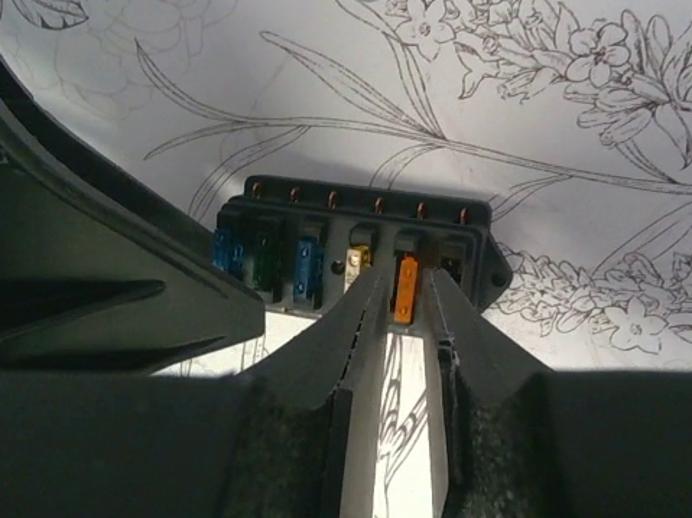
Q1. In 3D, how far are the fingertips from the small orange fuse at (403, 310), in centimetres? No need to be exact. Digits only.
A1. 3

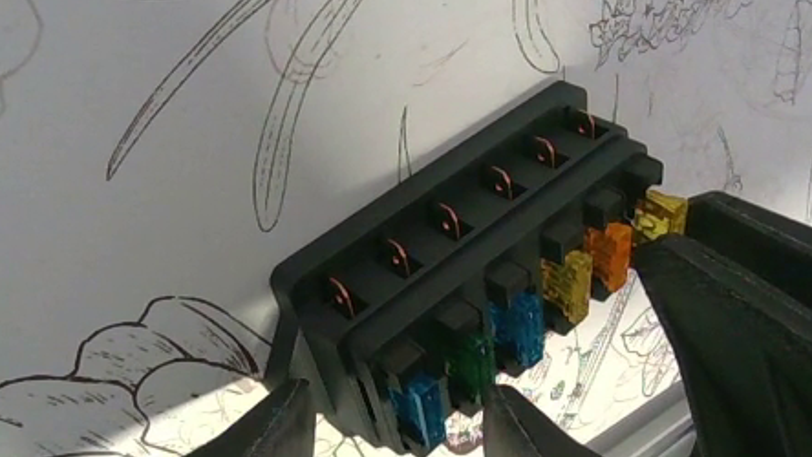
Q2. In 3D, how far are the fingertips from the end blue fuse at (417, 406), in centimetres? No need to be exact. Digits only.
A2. 1

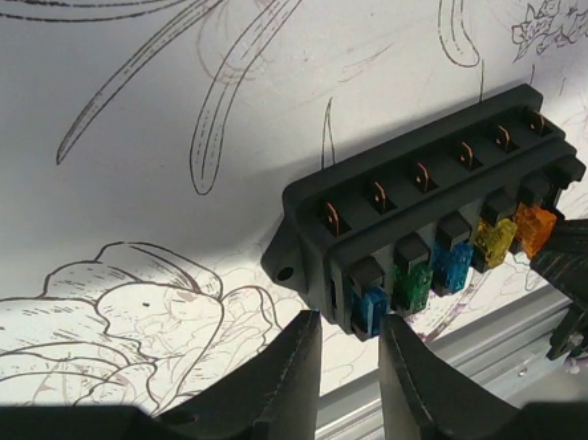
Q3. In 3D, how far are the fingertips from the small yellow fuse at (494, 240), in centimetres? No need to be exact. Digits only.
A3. 6

